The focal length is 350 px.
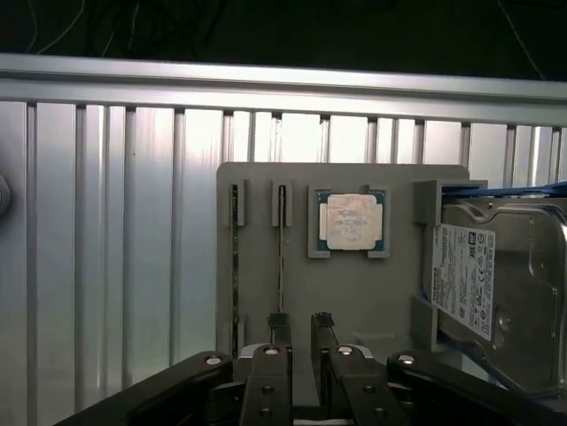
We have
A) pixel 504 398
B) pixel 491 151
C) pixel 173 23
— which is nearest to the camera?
pixel 504 398

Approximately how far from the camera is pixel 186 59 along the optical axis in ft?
3.521

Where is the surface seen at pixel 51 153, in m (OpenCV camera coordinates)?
(-0.188, -0.052, 0.282)

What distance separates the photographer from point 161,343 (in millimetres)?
293

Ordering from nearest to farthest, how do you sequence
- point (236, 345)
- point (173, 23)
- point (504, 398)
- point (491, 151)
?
point (504, 398), point (236, 345), point (491, 151), point (173, 23)

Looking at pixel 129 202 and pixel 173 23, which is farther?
pixel 173 23

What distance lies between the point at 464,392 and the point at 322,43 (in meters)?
1.139

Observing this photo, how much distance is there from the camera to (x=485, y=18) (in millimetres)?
1085

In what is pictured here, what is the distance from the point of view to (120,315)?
0.291m

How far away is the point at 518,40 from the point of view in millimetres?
1094

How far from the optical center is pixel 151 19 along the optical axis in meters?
1.080

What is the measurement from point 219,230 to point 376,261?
131mm

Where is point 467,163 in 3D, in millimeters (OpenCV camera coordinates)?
(156, -45, 293)

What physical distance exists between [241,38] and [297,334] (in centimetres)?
102.0

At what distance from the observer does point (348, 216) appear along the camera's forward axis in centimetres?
26.8

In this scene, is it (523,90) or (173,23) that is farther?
(173,23)

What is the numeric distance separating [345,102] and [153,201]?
0.585 ft

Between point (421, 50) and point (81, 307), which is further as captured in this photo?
point (421, 50)

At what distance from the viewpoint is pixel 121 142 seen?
11.20 inches

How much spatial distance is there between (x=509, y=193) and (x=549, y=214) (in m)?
0.039

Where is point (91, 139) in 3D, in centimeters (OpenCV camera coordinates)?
(-15.6, -6.3, 28.3)

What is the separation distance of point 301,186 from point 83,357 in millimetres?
232

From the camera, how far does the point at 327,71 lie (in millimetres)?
285
